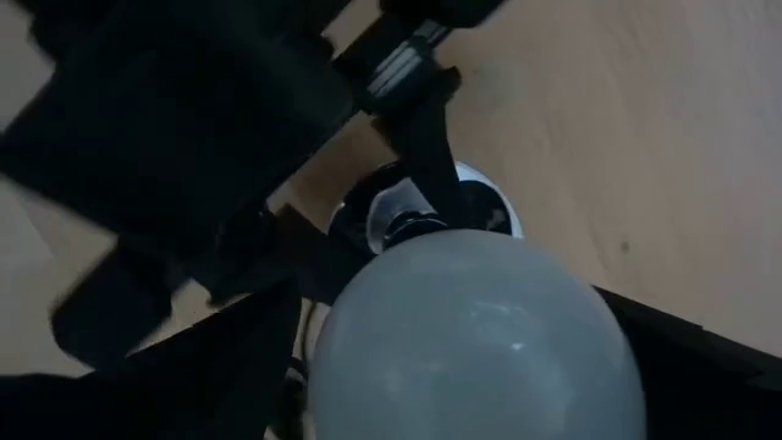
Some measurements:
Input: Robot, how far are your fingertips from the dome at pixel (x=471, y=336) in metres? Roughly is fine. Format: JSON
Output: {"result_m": 0.04}
